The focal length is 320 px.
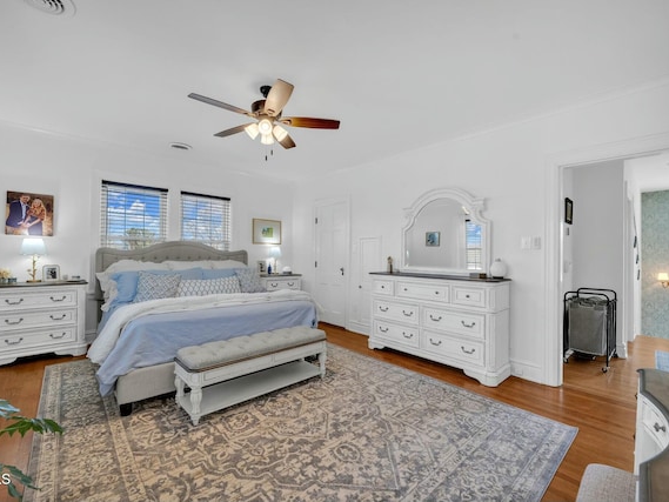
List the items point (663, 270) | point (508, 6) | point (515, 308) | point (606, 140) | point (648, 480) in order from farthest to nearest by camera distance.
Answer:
point (663, 270)
point (515, 308)
point (606, 140)
point (508, 6)
point (648, 480)

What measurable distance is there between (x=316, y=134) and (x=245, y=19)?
1991 mm

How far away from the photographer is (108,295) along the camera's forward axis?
3751 mm

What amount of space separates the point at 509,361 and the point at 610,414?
3.00 feet

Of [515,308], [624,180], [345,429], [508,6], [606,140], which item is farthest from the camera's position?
[624,180]

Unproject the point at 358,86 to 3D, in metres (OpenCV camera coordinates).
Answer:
(0.20, -1.43, 2.82)

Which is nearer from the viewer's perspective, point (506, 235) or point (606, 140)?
point (606, 140)

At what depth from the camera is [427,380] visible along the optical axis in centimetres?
331

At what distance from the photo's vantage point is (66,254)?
4.01 metres

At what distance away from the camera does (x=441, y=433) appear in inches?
93.3

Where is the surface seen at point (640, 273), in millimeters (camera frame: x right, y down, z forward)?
(5229, 383, 5744)

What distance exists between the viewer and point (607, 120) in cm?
300

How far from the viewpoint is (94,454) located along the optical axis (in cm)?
201

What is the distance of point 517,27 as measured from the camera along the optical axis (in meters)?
2.12

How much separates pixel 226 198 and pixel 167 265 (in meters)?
1.63

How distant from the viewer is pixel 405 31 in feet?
7.03

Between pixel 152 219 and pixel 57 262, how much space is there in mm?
1259

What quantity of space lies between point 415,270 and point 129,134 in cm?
404

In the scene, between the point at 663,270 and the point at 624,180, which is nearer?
the point at 624,180

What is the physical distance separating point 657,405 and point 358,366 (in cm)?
276

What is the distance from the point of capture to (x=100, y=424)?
7.71 feet

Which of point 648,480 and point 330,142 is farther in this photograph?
point 330,142

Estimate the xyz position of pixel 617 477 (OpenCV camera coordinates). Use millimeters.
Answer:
(1041, 836, 1231)
